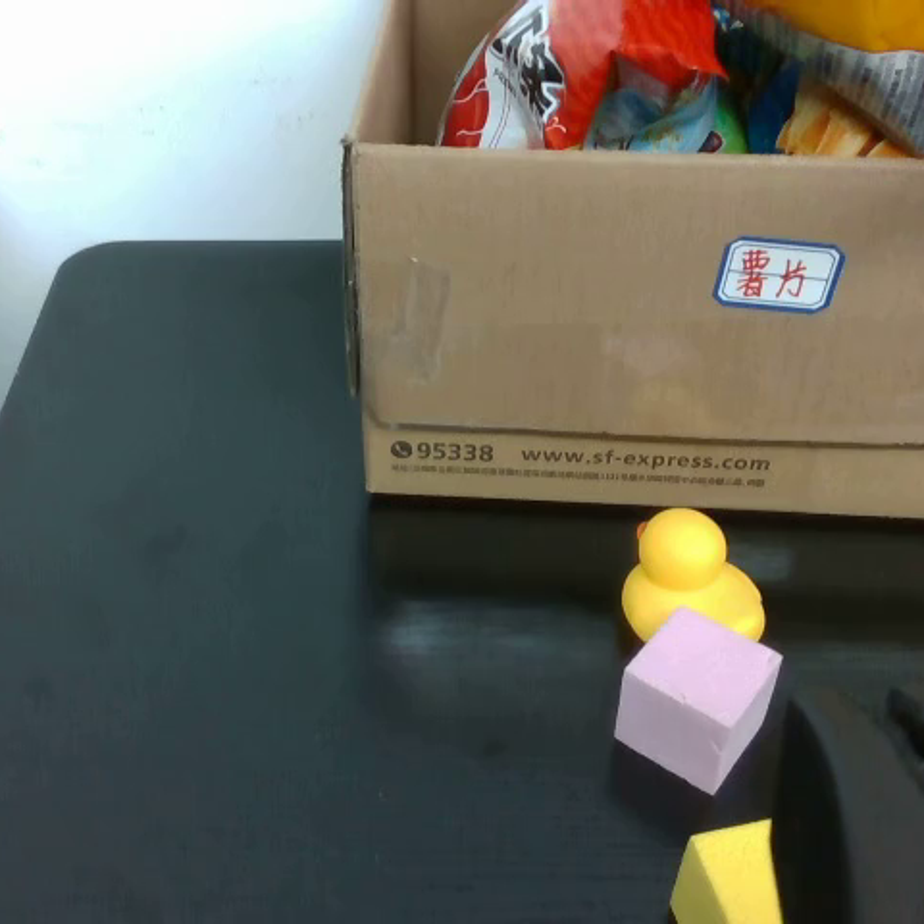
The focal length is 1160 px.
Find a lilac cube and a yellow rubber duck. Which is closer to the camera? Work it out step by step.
Lilac cube: pixel (697, 684), depth ≈ 36.6 cm
Yellow rubber duck: pixel (684, 568), depth ≈ 40.9 cm
Comparison: 36.6 < 40.9
Closer: lilac cube
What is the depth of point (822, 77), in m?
0.430
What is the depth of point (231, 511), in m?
0.486
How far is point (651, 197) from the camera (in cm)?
38.0
